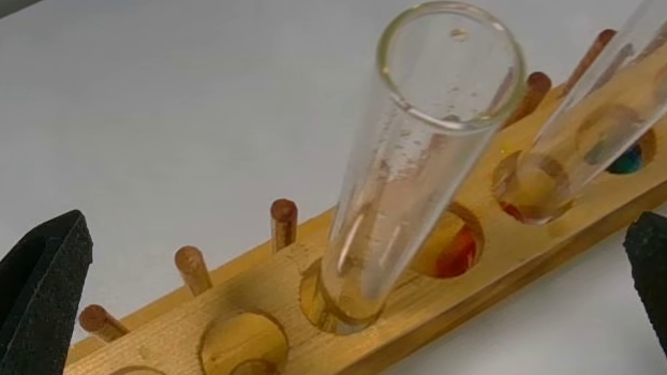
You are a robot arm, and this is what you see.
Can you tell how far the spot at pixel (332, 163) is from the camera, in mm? 286
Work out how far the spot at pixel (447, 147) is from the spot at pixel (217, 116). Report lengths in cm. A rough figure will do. 22
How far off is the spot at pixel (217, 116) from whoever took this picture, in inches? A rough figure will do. 12
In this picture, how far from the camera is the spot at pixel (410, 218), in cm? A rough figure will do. 11
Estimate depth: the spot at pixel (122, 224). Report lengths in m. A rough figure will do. 0.27
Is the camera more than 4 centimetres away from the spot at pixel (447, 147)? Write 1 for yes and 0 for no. 1
